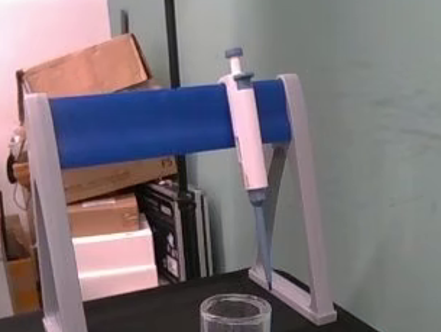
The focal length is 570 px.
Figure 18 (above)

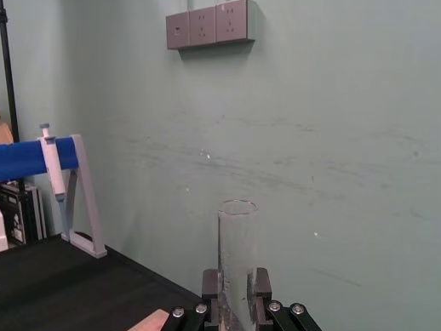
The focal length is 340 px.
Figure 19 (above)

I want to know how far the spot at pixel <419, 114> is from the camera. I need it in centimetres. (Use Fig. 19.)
58.9 cm
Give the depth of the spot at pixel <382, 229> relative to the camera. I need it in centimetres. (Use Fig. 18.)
103.2 cm
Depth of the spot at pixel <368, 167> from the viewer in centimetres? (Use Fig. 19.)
65.9 cm
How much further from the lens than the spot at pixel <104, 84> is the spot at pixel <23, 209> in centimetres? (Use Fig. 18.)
66.5 cm
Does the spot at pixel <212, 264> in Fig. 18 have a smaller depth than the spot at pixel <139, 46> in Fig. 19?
No
